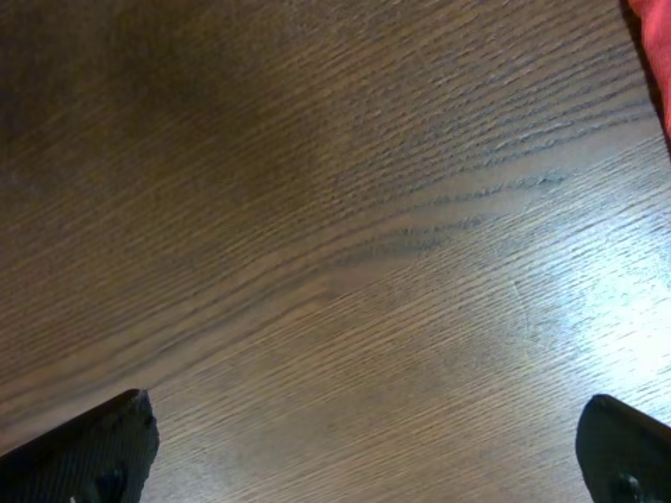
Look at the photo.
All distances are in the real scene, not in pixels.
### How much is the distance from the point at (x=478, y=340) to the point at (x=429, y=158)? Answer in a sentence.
The distance is about 7.9 cm.

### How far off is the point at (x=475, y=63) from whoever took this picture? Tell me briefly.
15.1 cm, roughly.

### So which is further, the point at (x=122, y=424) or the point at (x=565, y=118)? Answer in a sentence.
The point at (x=565, y=118) is the farther one.

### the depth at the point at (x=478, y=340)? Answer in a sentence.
That's 18.6 cm.

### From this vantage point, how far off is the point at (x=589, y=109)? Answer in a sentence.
Its depth is about 15.4 cm.

